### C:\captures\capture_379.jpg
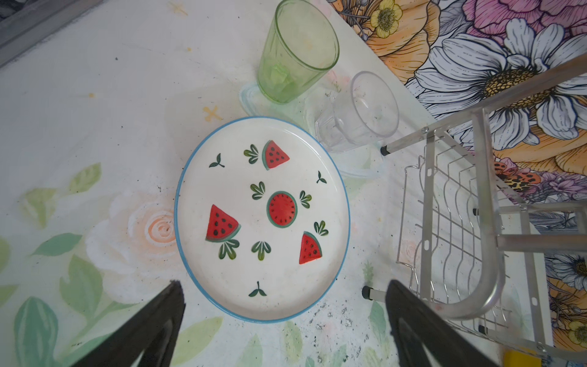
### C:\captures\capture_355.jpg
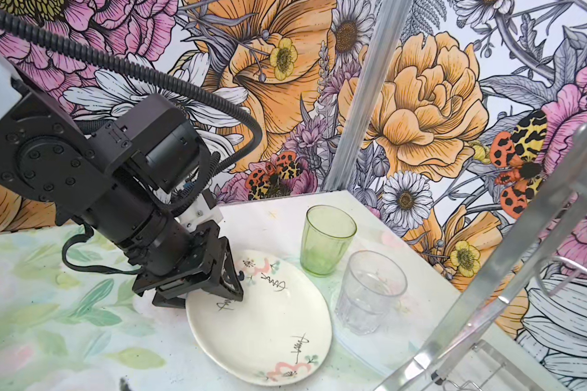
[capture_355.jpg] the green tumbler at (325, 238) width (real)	74 mm
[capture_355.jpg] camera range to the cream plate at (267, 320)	423 mm
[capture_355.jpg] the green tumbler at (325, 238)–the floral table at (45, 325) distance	368 mm
